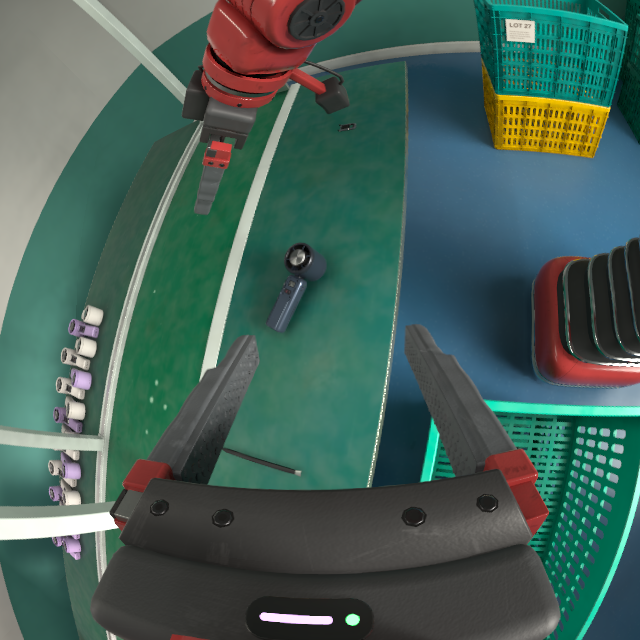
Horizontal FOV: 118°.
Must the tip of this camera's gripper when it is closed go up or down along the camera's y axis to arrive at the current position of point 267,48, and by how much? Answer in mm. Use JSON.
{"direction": "up", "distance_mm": 182}

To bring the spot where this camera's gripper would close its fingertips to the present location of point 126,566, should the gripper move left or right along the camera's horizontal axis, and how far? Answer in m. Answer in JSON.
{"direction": "left", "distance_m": 0.041}

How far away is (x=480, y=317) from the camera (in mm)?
1124

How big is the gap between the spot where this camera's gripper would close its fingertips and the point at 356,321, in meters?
0.36

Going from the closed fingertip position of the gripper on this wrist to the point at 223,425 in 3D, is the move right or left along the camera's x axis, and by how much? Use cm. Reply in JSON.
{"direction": "left", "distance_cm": 4.3}

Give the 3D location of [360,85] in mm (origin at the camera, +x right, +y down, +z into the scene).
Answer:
(116, -673, 708)

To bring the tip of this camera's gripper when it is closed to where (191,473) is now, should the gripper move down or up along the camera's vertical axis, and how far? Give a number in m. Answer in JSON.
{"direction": "down", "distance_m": 0.033}

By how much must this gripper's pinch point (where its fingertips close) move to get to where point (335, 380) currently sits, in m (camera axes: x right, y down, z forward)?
(0.020, 0.087, 0.341)

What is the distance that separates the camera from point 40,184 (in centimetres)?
131.3

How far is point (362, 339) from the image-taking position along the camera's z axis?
20.09 inches

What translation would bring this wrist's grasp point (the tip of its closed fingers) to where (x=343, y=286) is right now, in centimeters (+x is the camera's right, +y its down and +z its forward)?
(3.6, -7.3, 38.4)

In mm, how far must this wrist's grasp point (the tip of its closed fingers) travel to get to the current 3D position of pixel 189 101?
222

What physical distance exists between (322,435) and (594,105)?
1.70 meters

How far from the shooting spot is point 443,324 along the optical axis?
1.18 m

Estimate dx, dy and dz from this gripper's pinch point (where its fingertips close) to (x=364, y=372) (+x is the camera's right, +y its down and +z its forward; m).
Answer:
(0.066, 0.072, 0.326)

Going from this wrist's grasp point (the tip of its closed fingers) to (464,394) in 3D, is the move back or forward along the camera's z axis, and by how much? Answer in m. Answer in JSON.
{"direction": "back", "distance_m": 0.070}

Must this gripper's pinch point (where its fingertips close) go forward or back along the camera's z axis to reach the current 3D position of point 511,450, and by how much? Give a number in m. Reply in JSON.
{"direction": "back", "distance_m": 0.099}

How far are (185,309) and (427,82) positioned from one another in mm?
2089

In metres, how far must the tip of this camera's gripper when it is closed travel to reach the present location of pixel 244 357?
0.05

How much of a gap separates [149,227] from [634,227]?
2068 millimetres
